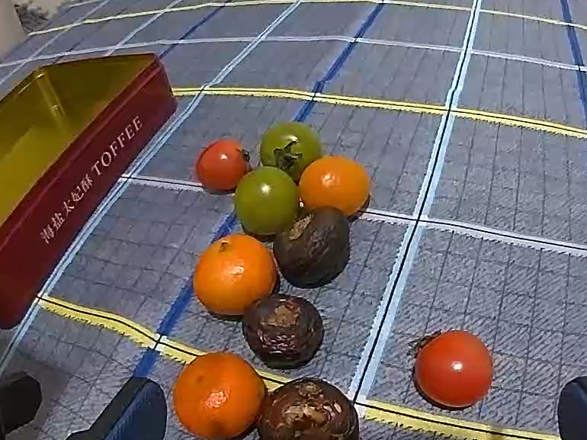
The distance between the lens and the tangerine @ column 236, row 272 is 20.4cm.
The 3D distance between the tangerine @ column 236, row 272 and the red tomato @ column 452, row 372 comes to 10.3cm.
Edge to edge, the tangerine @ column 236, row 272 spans 4.0cm.
